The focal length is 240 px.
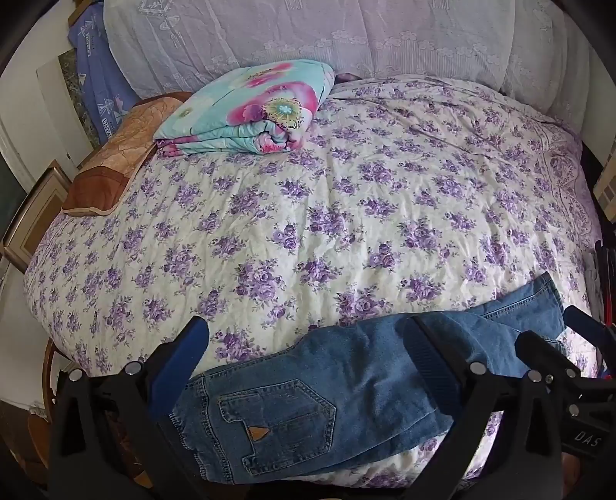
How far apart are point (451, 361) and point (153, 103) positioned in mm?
1036

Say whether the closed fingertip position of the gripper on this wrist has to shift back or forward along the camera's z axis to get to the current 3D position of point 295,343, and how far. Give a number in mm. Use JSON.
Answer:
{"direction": "forward", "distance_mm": 159}

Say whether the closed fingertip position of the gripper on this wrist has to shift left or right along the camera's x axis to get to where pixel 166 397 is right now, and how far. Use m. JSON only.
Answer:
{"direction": "left", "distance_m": 0.050}

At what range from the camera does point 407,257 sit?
0.339 meters

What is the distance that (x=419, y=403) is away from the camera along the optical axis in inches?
8.49

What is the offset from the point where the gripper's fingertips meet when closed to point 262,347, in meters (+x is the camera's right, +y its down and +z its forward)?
(-0.055, 0.087, 0.152)

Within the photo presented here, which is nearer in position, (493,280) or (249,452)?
(249,452)

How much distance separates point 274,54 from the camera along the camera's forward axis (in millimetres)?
588

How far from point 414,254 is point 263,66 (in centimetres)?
73.1

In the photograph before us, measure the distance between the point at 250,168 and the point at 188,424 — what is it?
0.469 metres

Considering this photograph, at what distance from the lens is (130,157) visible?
0.514m

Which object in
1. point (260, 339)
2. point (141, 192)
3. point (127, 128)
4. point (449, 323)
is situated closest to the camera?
point (449, 323)

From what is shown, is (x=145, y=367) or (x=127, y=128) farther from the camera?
(x=127, y=128)

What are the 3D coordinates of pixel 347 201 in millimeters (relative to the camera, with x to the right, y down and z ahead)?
(75, -90, 407)

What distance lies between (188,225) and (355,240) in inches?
11.95

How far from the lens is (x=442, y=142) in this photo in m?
0.513

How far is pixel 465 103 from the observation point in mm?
467

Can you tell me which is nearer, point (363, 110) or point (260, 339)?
point (260, 339)

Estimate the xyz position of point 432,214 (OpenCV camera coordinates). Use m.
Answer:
(0.227, -0.068, 0.376)

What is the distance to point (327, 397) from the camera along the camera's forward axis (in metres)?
0.239

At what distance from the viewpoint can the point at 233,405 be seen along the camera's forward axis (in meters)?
0.218

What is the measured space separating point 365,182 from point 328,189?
76 mm

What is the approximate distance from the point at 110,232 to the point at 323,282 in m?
0.505

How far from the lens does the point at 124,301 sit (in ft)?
1.052

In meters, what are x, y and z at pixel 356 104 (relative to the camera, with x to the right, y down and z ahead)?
(0.153, -0.443, 0.598)

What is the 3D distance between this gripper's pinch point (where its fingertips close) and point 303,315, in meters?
0.186

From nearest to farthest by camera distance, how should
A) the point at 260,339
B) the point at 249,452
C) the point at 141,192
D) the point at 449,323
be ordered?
the point at 249,452 → the point at 449,323 → the point at 260,339 → the point at 141,192
